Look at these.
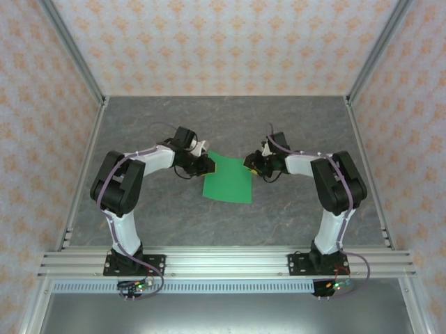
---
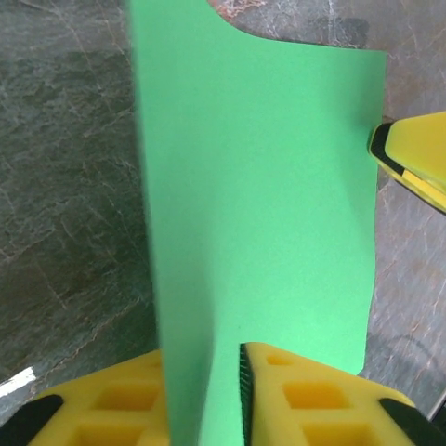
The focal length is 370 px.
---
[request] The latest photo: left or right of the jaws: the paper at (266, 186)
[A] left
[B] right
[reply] B
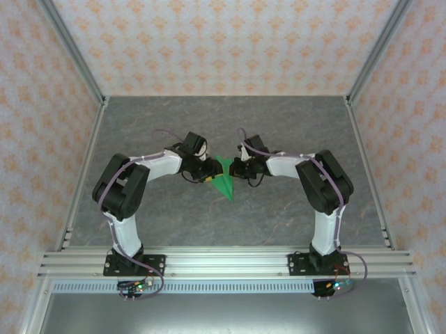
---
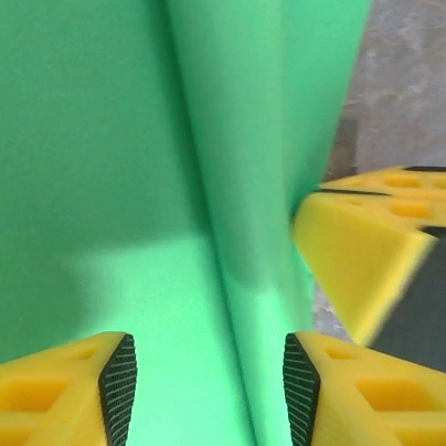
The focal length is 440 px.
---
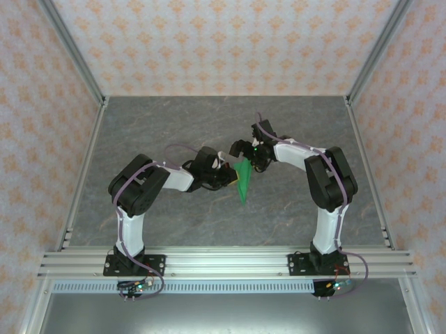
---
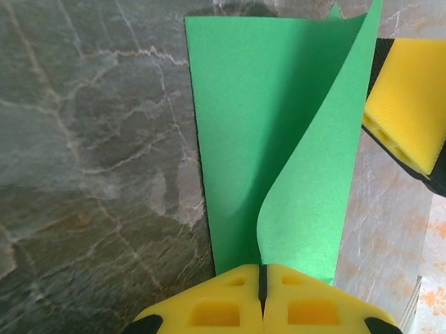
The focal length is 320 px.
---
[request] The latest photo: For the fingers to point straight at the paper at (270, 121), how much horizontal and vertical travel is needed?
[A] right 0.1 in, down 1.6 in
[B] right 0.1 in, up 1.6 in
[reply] B
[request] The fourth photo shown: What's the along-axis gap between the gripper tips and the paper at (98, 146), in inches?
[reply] 0.5 in.
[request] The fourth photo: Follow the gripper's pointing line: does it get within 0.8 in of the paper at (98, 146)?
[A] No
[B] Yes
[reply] A
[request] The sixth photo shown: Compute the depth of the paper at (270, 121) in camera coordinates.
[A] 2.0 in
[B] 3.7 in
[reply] B
